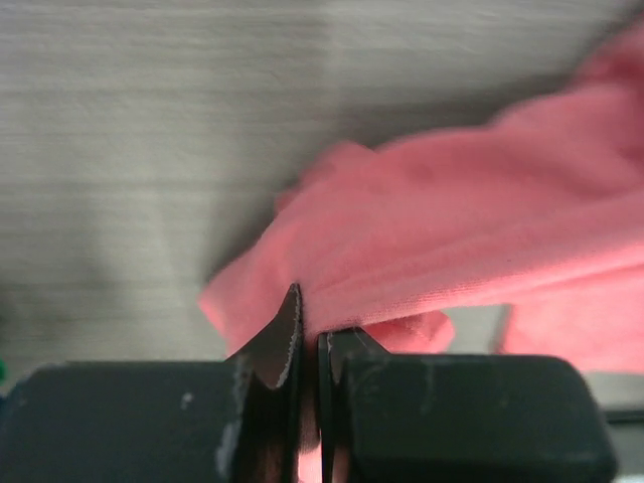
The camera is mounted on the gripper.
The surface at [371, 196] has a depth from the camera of seventeen centimetres.
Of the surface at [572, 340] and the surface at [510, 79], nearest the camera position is the surface at [510, 79].
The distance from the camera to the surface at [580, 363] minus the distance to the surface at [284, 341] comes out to twenty-three centimetres.
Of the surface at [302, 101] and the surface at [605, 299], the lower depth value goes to the surface at [302, 101].
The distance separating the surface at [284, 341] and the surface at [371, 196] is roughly ten centimetres.
